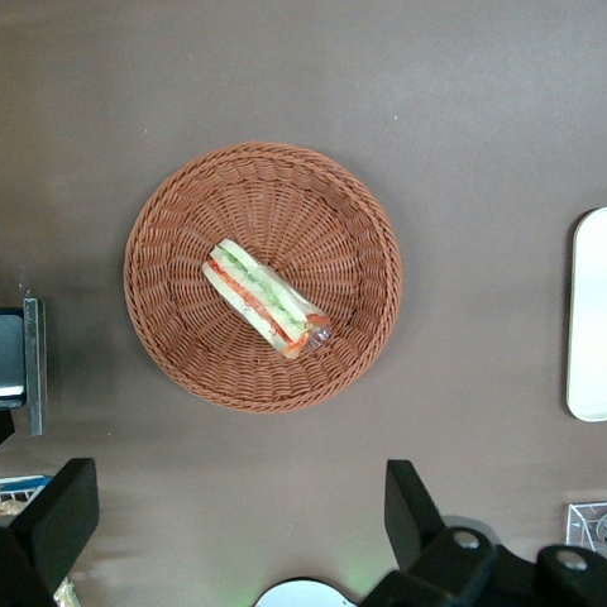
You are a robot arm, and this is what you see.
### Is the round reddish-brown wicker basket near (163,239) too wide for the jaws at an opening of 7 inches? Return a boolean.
true

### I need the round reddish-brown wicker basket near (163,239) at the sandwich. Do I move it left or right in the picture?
right

